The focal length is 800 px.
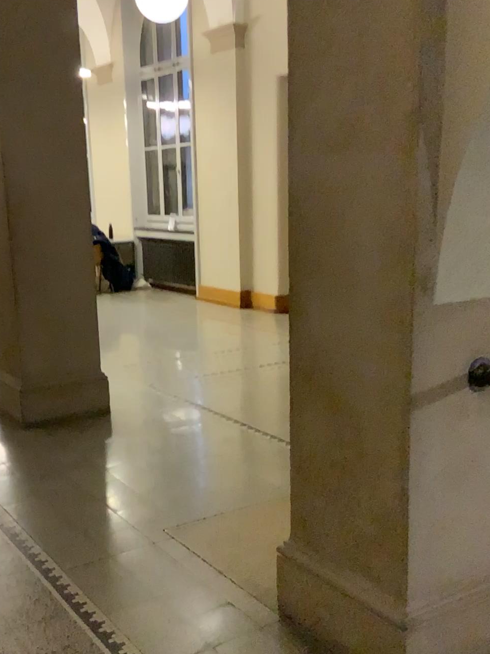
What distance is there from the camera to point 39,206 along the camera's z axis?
4956 millimetres

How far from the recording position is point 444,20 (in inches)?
79.5

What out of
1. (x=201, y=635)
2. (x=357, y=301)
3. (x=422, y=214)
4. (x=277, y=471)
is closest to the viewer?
(x=422, y=214)

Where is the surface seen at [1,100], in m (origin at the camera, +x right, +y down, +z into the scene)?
(-1.44, -1.34, 4.80)

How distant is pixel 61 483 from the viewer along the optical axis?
4.05 metres

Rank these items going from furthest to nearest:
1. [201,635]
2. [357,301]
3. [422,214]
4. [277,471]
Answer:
1. [277,471]
2. [201,635]
3. [357,301]
4. [422,214]

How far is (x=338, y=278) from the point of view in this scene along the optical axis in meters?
2.34

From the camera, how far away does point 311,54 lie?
7.61 ft

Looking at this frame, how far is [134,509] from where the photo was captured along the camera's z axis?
3.68m

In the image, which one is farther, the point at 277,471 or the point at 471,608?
the point at 277,471

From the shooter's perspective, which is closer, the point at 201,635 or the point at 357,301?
the point at 357,301

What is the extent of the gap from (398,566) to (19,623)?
1.33 m

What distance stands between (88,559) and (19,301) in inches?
87.3

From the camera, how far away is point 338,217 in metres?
2.30

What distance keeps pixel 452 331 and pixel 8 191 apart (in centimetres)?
341

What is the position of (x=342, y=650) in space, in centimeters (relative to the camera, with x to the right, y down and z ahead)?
(30, 100, 246)

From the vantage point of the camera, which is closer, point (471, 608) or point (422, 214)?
point (422, 214)

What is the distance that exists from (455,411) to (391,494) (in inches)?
11.9

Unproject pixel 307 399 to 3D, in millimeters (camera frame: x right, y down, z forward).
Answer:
(199, 230, 2528)

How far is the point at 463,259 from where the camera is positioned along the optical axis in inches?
86.9

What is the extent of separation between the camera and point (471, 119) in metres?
1.99

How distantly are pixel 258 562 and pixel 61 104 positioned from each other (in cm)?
312

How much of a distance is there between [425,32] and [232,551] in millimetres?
2113
